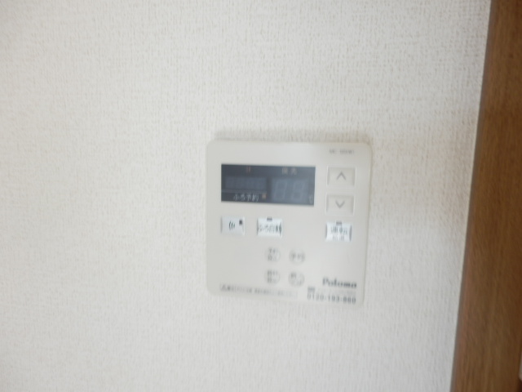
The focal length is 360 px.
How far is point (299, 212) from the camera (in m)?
0.269
